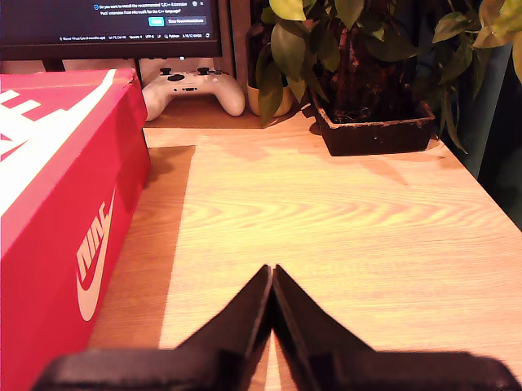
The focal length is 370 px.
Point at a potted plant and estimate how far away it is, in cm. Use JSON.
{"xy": [356, 45], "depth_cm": 42.6}
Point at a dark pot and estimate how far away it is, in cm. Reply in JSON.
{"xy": [406, 134], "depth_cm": 42.8}
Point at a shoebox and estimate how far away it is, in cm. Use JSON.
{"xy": [75, 162], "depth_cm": 24.1}
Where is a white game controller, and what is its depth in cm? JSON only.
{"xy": [205, 81], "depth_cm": 54.6}
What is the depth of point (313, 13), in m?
0.389
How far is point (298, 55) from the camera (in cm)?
39.5
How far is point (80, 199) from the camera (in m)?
0.246
